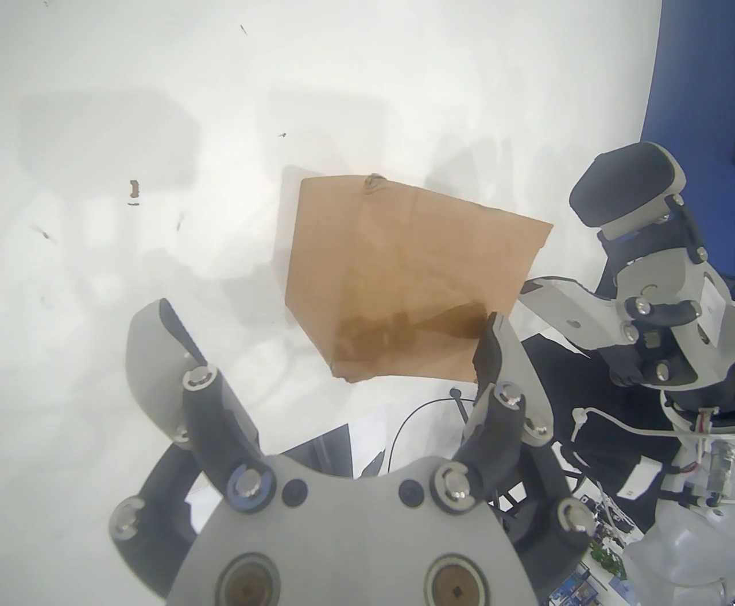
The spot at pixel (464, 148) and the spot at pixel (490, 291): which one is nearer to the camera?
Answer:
spot at pixel (490, 291)
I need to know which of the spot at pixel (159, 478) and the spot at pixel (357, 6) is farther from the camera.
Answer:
spot at pixel (357, 6)
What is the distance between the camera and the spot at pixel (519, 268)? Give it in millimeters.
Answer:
114
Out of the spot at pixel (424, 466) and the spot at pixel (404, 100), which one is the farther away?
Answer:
spot at pixel (404, 100)
